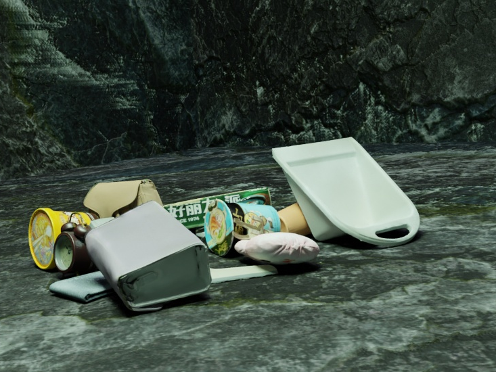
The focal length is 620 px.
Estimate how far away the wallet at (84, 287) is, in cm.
103.6
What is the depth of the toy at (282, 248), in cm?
106.6
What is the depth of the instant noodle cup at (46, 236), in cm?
122.5
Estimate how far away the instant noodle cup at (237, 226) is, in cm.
120.0
